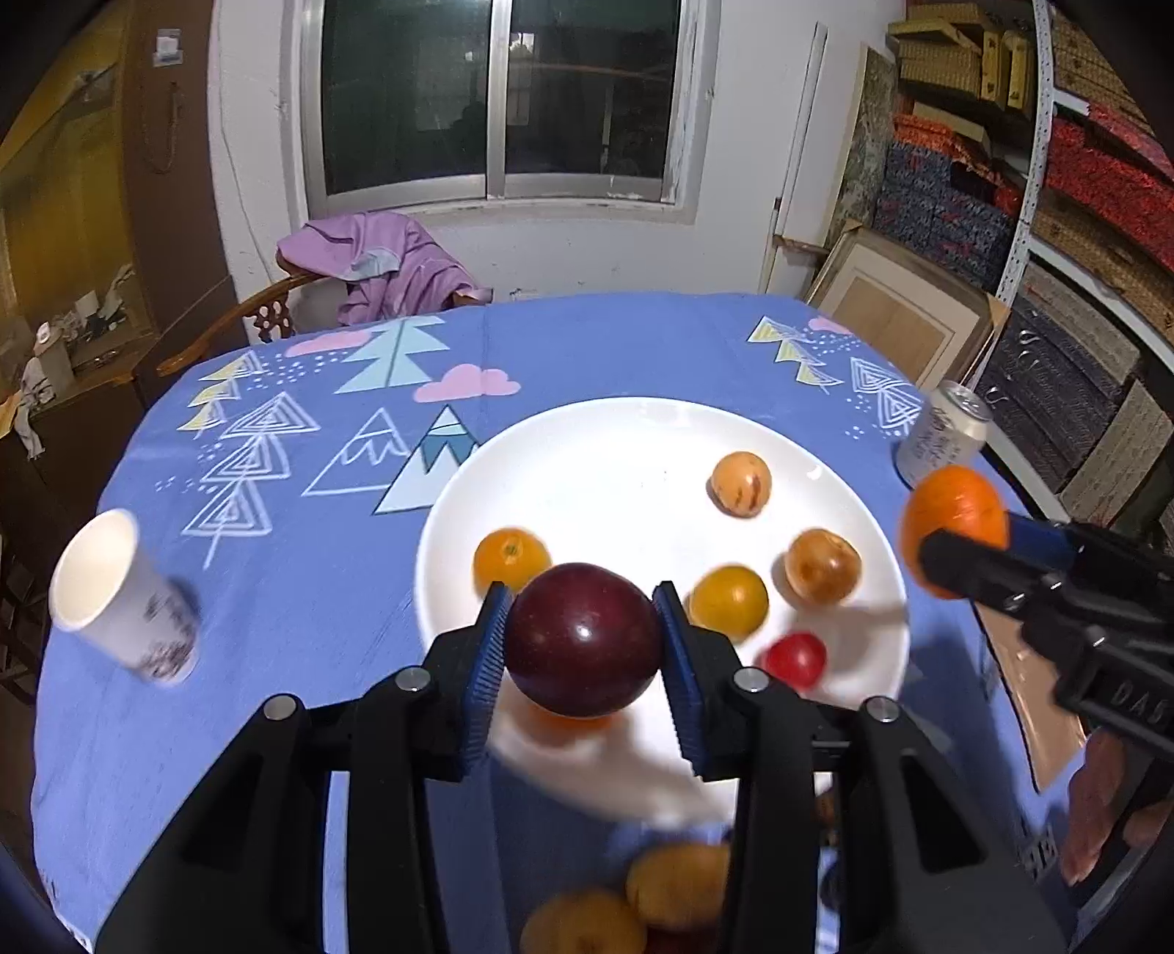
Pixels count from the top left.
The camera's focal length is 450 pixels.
A person faces the camera. To push the big orange near 955,498 toward the smooth dark red plum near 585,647, which way should they slide it, their left or right? right
Suppose the smooth dark red plum got nudged directly toward the big orange near 955,498. Would it move to the left or right in the image? right
